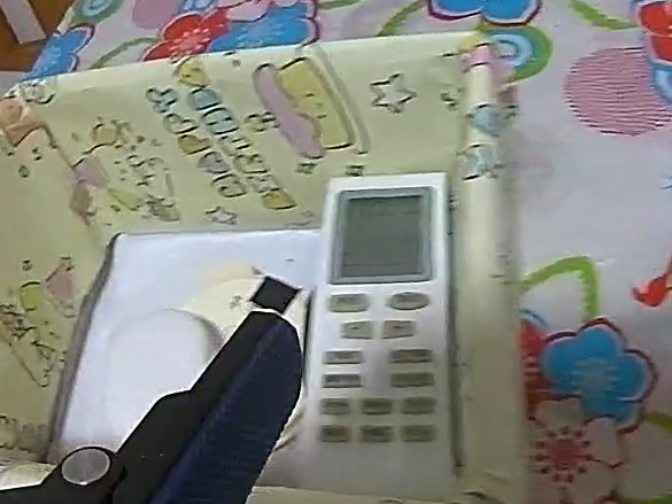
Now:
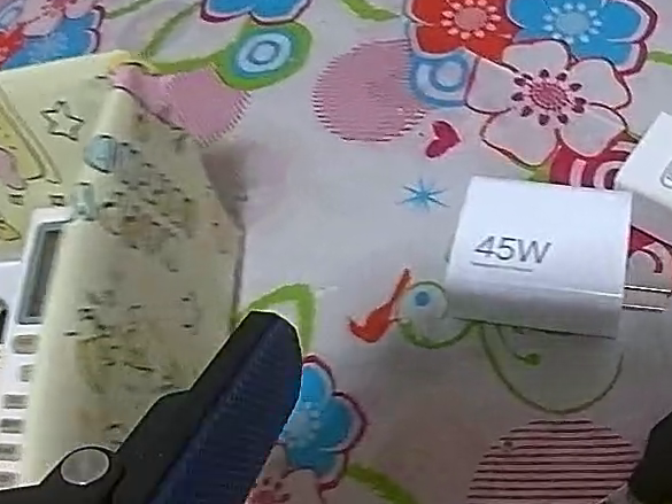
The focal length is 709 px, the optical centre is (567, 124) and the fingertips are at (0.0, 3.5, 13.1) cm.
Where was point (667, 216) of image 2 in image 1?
out of view
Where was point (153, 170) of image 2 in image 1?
[506, 141]
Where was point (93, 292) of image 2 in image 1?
[501, 242]
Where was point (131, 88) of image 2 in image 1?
[490, 66]
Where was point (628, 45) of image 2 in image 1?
out of view
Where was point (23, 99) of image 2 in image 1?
[350, 69]
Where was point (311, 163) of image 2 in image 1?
[573, 151]
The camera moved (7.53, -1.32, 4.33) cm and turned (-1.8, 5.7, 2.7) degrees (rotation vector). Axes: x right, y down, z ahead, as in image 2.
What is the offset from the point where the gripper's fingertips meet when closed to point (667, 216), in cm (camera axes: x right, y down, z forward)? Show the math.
Same point in image 1: out of view, so can't triangulate
Depth by eye ≈ 23.8 cm
Right of the camera = (x - centre x) × depth / focal length = (667 - 567) × 23.8 / 709 = 3.4 cm
Down from the camera = (y - centre y) × depth / focal length = (216 - 124) × 23.8 / 709 = 3.1 cm
From the fingertips = (right, down, depth) - fingertips = (3.4, 3.1, 23.8) - (0.0, 3.5, 13.1) = (3.4, -0.4, 10.7) cm
If I closed now, would that point be between the fingertips? no
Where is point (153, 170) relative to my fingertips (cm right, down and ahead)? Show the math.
Same point in image 1: (506, 141)
Lens distortion: too large to triangulate
Depth by eye ≈ 17.6 cm
Right of the camera ≈ -11.7 cm
Down from the camera ≈ 1.3 cm
From the fingertips = (right, down, depth) - fingertips = (-11.7, 1.3, 17.6) - (0.0, 3.5, 13.1) = (-11.7, -2.2, 4.5) cm
If I closed now, would that point be between the fingertips? no
